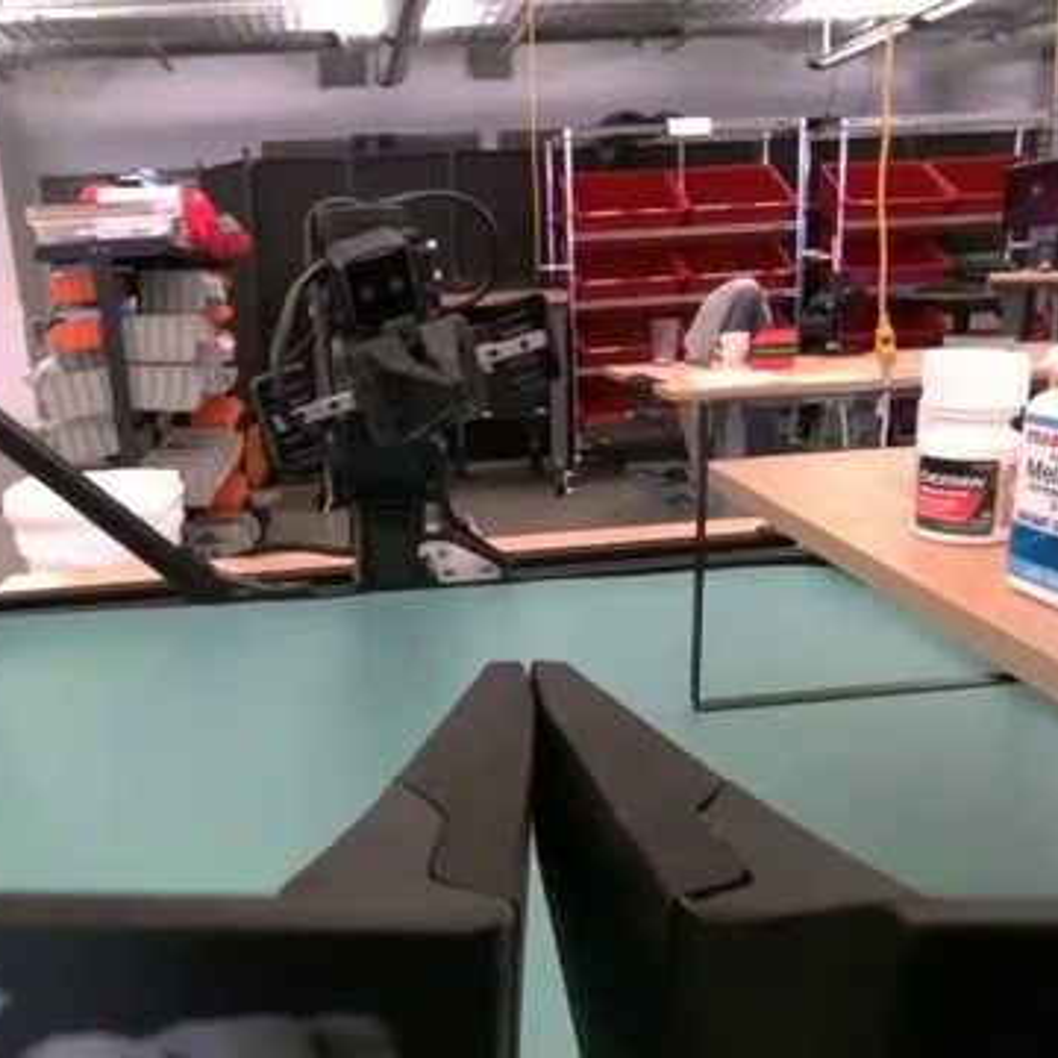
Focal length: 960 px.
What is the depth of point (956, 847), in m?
0.412
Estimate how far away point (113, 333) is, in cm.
255.4
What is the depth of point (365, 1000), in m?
0.036
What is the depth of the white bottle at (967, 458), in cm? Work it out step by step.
Physical span ≈ 7.1 cm
Endpoints: (958, 541), (979, 351)
Apparent span = √((979 - 958)² + (541 - 351)²) = 191 px
Depth = focal length · physical span / apparent span = 960 · 7.1 / 191 = 35.7 cm
